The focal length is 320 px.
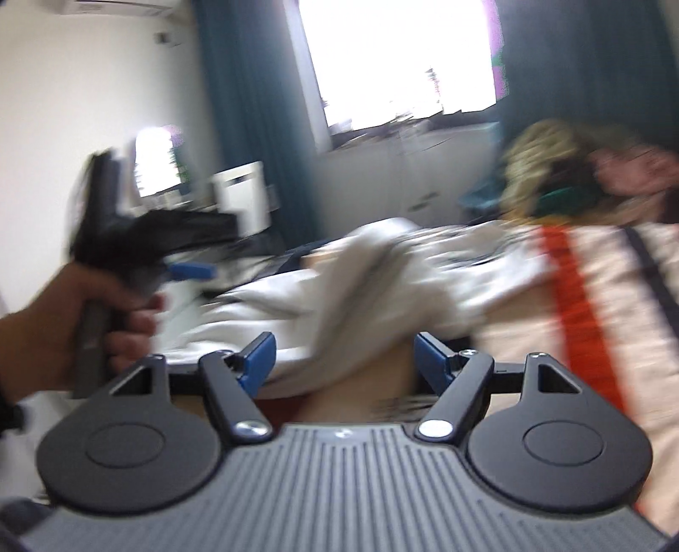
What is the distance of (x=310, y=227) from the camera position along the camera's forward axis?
2.070 metres

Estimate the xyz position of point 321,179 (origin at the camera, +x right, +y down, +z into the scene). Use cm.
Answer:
(-17.0, -57.3, 202.8)

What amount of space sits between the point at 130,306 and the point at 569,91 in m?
1.908

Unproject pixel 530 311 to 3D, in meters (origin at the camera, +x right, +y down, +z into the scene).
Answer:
(0.288, 0.070, 0.436)

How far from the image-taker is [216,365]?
0.085m

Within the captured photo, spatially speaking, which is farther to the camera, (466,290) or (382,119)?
(382,119)

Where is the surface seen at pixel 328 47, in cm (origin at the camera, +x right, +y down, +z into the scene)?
(-12.2, -147.4, 175.5)

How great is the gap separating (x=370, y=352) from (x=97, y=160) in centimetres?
38.0

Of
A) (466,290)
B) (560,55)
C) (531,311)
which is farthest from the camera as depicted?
(560,55)

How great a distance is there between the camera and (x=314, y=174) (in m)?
2.028

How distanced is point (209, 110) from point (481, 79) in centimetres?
188.7

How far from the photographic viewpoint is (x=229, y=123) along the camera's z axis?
200.1 cm

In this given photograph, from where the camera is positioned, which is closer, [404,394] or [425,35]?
[404,394]

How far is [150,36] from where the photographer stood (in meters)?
1.387

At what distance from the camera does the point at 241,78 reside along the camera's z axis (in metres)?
1.839

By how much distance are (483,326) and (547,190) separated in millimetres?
1018

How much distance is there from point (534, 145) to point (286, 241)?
1.651 meters

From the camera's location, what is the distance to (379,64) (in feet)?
5.624

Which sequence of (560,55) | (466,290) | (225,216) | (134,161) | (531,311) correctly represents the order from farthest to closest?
(134,161) > (560,55) > (466,290) > (531,311) > (225,216)

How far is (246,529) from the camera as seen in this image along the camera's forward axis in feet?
0.106

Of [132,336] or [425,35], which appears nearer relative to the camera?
[132,336]

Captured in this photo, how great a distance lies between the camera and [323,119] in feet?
6.360

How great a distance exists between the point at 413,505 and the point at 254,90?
2268mm
